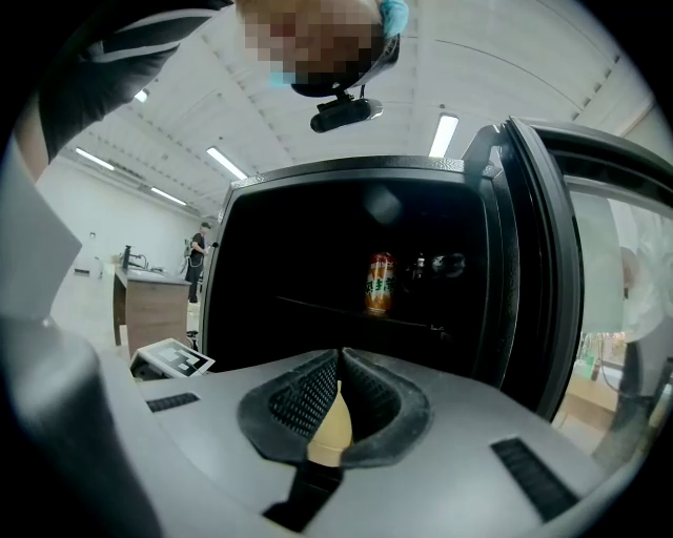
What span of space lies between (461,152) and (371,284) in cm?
317.9

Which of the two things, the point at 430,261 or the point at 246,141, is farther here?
the point at 246,141

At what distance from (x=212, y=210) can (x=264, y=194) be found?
25.317 ft

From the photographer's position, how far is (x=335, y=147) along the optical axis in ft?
8.142

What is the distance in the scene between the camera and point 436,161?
130 millimetres

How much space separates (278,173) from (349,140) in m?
2.905

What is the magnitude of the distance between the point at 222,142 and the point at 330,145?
222.1 cm

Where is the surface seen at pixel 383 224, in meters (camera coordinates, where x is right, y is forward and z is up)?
(0.063, 0.218, 0.060)

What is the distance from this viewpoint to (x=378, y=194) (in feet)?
0.546

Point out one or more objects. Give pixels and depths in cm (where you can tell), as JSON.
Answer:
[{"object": "orange can", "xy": [381, 282], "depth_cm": 29.0}, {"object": "fridge door", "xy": [535, 263]}]

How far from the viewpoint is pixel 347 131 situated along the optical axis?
2.107m

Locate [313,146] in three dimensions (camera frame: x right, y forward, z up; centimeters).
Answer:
(-46.5, 249.6, 220.4)

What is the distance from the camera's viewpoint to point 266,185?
19.3 centimetres

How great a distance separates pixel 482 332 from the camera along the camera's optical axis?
96mm

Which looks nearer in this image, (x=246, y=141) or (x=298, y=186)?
(x=298, y=186)

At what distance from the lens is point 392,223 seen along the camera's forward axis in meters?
0.210

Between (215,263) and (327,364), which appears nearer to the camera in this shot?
(327,364)

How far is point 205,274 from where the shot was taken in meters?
0.204
